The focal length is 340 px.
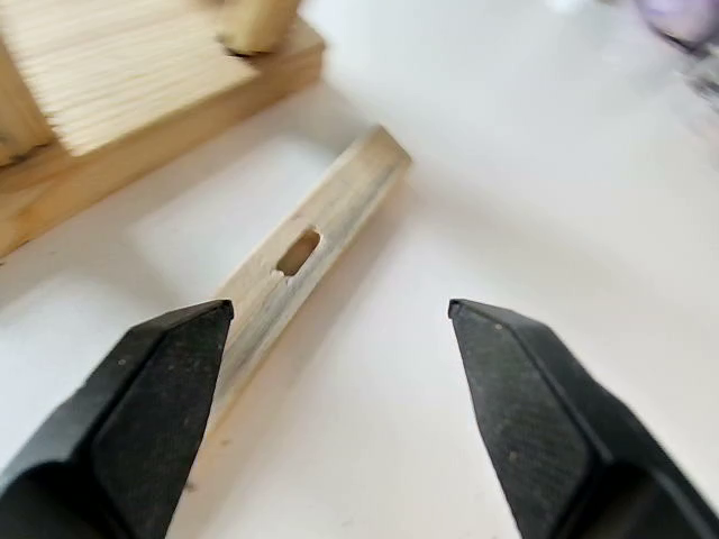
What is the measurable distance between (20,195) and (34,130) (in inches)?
0.97

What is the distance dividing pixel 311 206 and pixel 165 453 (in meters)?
0.12

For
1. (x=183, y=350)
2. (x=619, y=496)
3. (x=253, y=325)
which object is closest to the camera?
(x=619, y=496)

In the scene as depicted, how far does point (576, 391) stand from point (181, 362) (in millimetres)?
75

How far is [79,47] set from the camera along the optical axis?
0.514 ft

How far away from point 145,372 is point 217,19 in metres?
0.21

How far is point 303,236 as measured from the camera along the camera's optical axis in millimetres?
154

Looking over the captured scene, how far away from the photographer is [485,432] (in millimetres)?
80

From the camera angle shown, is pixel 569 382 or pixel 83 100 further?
pixel 83 100

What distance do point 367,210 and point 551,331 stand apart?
11.7 cm

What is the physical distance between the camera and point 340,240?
0.521 feet

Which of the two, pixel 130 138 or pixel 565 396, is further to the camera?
pixel 130 138

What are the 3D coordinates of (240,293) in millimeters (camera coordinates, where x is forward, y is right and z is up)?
(134, -44, -2)

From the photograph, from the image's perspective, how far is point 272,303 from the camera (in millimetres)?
137

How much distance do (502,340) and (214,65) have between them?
191 mm

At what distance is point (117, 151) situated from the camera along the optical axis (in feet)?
0.48

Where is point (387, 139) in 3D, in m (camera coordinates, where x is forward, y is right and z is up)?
(0.195, 0.019, 0.085)

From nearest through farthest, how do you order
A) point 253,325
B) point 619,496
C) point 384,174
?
point 619,496 < point 253,325 < point 384,174

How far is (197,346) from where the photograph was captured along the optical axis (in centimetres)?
8.2

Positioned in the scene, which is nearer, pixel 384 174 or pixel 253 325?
pixel 253 325

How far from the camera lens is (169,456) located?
6.7cm

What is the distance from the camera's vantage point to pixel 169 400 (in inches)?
2.66

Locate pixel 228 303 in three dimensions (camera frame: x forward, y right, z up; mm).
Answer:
(103, -37, -4)
